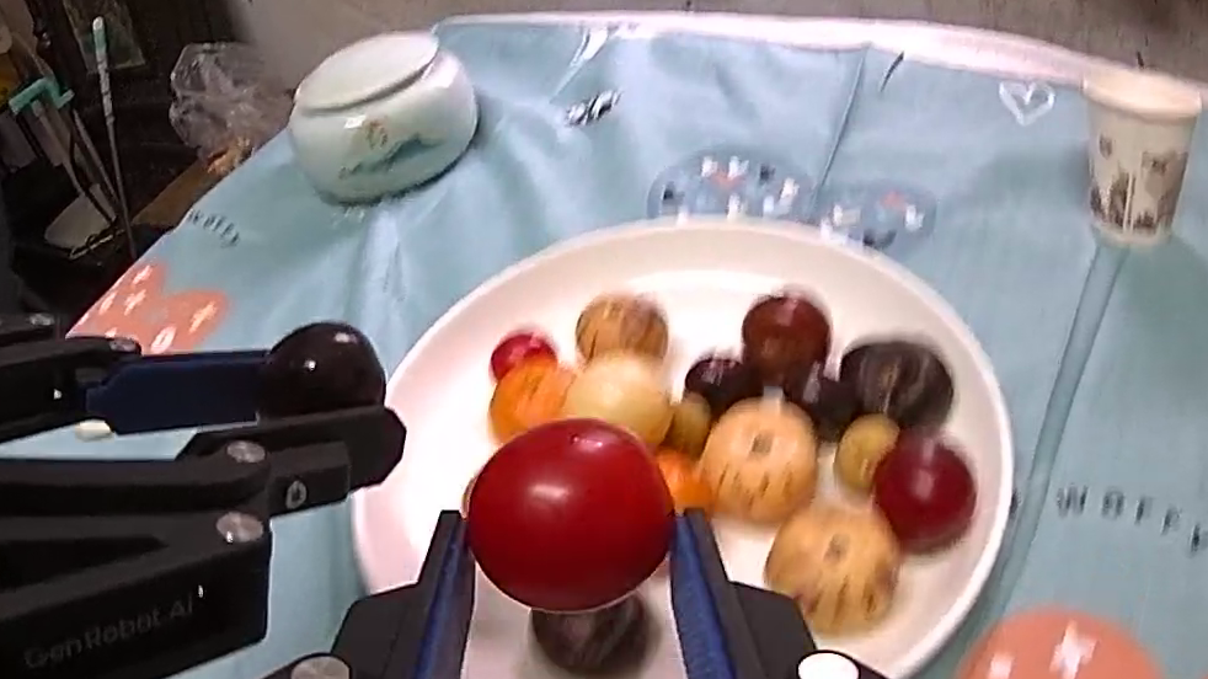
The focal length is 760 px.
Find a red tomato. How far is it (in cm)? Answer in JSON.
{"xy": [570, 506], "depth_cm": 11.1}
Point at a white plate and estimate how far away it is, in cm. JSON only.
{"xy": [706, 273], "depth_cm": 36.4}
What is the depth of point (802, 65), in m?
0.526
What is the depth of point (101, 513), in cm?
9.1
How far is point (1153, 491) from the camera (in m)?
0.239
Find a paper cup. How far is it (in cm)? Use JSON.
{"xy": [1137, 117], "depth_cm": 29.4}
